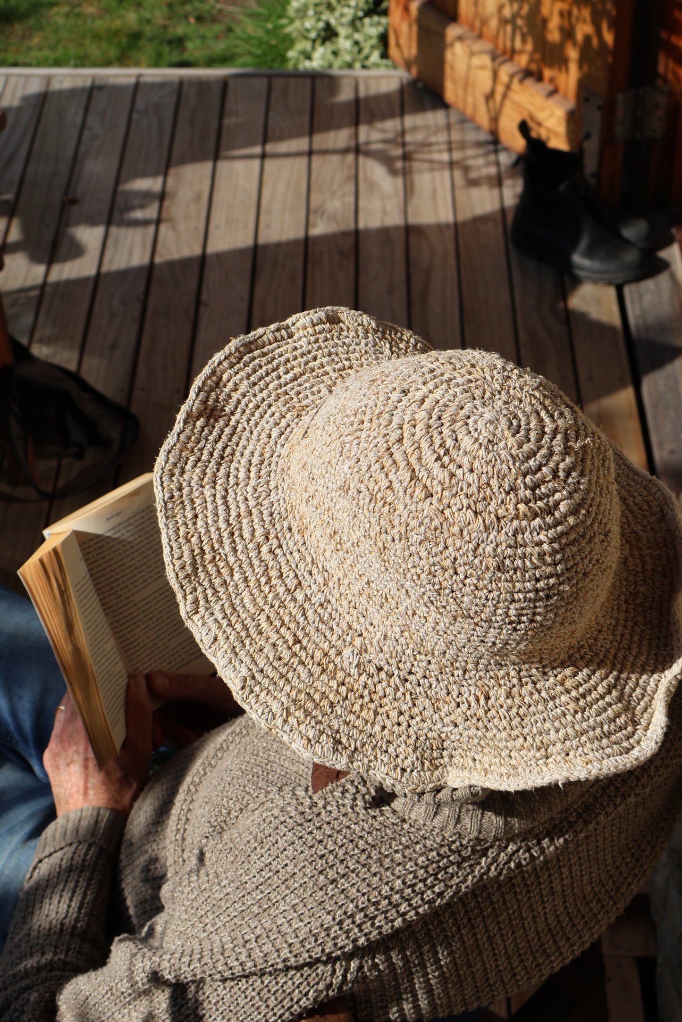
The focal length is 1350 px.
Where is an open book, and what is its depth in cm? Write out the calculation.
Position in the image: (109, 607)
Endpoints: (103, 497), (105, 764)
Apparent size = √((105 − 103)² + (764 − 497)²) = 267 px
Real size ≈ 19.4 cm
Distance = focal length × real size ÷ apparent size = 1350 × 19.4 ÷ 267 = 98.1 cm
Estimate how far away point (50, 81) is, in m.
2.077
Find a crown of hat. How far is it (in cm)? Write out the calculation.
Position in the image: (452, 510)
Endpoints: (290, 443), (609, 577)
Apparent size = √((609 − 290)² + (577 − 443)²) = 346 px
Real size ≈ 19.1 cm
Distance = focal length × real size ÷ apparent size = 1350 × 19.1 ÷ 346 = 74.5 cm
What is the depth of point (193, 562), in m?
0.822
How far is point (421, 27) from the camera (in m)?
1.951
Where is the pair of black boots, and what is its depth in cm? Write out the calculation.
Position in the image: (579, 221)
Endpoints: (519, 157), (650, 276)
Apparent size = √((650 − 519)² + (276 − 157)²) = 177 px
Real size ≈ 22.2 cm
Distance = focal length × real size ÷ apparent size = 1350 × 22.2 ÷ 177 = 169.3 cm
